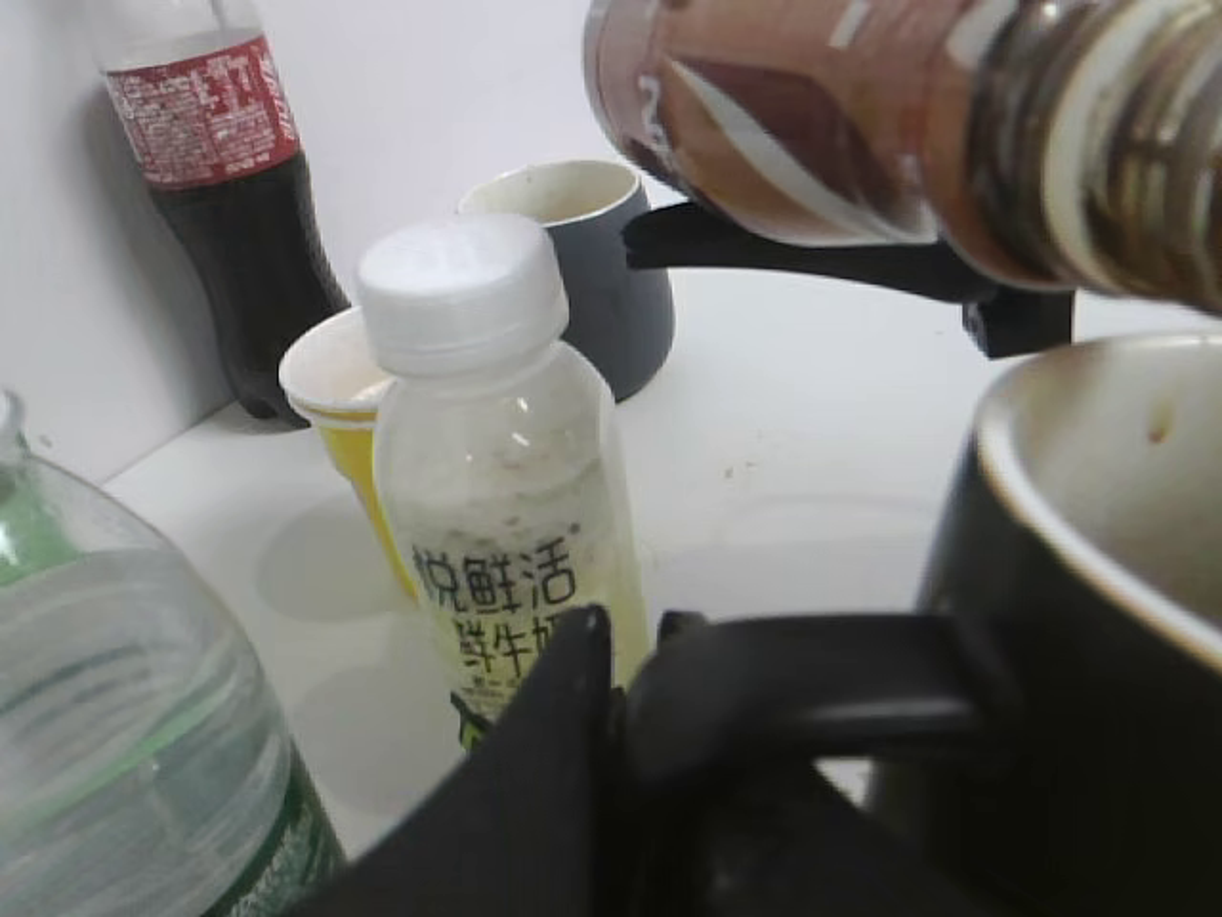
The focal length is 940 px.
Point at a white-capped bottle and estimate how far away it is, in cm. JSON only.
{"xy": [501, 497], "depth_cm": 18.6}
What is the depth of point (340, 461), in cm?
28.5
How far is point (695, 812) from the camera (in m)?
0.076
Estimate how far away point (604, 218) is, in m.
0.363
